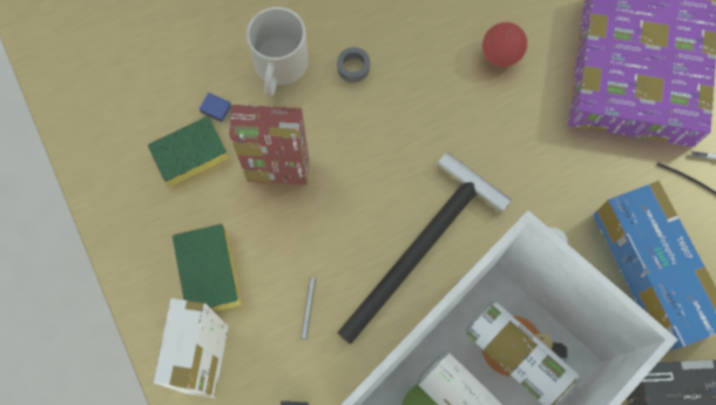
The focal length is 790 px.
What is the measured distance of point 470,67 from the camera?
1172 millimetres

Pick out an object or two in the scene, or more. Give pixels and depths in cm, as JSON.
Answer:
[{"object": "box", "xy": [696, 390], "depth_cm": 97.1}, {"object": "hammer", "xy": [426, 240], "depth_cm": 106.8}]

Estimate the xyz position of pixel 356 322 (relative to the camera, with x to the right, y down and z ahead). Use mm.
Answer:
(-3, 157, 1034)

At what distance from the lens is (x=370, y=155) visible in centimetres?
113.0

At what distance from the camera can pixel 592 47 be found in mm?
1121

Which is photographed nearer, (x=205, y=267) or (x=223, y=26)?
(x=205, y=267)

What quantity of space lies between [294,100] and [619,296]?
0.539 meters

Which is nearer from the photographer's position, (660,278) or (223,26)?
(660,278)

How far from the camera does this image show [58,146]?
1131 mm

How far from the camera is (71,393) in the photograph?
1.947 m

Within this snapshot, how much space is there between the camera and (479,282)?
107.4 centimetres

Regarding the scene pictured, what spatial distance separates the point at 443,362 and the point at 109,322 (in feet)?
4.305

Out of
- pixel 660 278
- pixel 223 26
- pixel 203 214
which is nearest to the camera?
pixel 660 278

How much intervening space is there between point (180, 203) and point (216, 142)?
0.331 ft

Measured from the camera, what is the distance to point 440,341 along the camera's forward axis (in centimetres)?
105.0

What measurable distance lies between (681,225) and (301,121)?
1.641 ft

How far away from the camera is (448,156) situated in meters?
1.103

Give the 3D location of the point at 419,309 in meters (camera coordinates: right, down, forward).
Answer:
(0.082, 0.143, 1.065)
